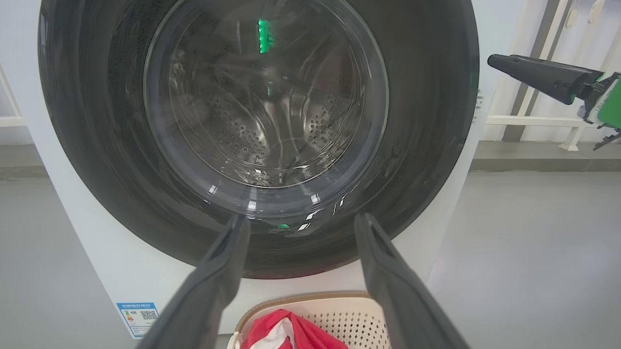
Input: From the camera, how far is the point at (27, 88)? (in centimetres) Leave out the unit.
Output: 28.2
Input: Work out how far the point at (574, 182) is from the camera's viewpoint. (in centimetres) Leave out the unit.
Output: 118.6
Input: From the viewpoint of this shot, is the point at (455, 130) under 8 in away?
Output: no
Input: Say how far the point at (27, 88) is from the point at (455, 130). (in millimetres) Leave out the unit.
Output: 496
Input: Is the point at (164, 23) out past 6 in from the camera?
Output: yes
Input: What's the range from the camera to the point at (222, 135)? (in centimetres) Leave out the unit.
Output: 38.4
